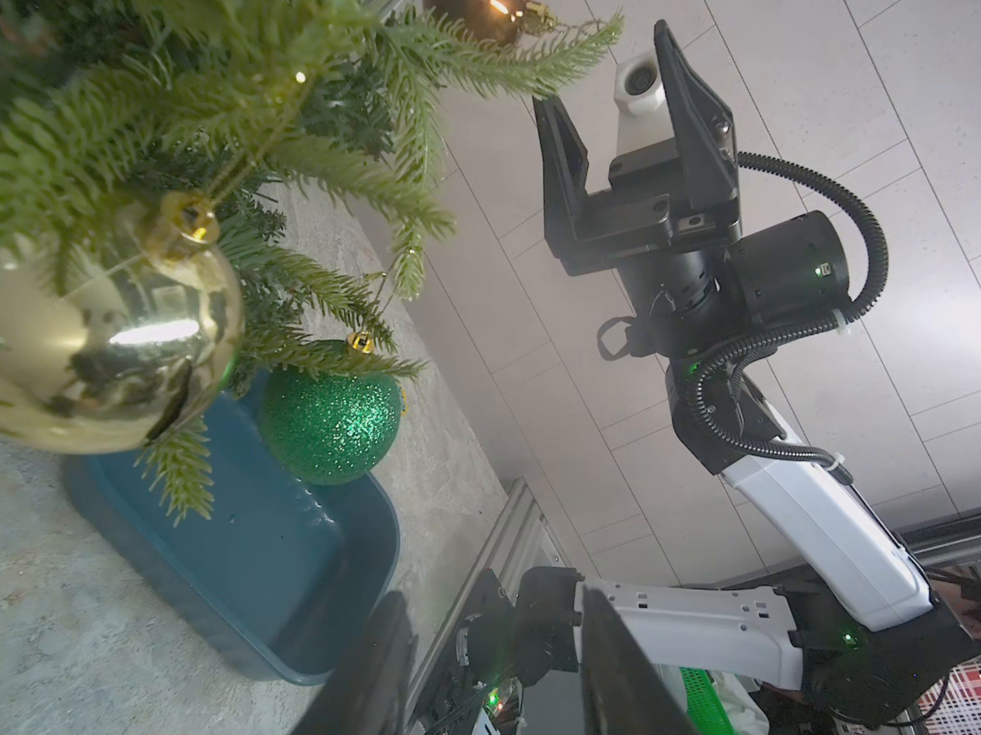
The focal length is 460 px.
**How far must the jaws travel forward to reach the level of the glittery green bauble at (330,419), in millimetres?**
84 mm.

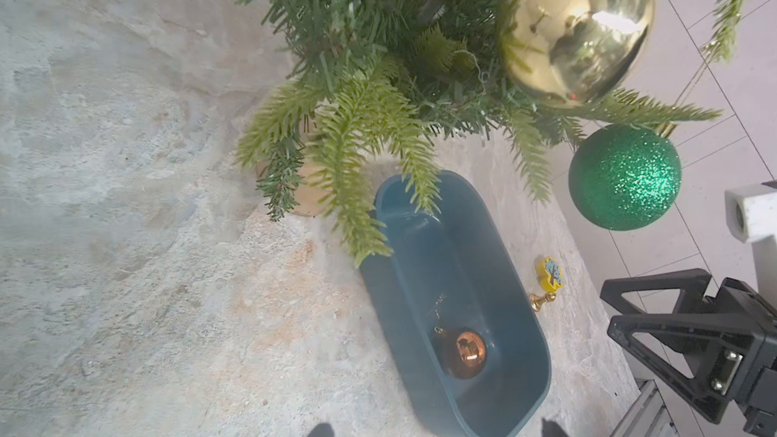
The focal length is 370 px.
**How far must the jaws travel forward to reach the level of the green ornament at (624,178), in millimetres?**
121 mm.

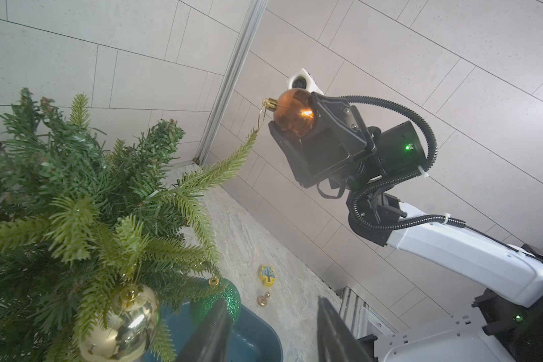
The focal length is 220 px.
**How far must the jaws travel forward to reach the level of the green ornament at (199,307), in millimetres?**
88 mm.

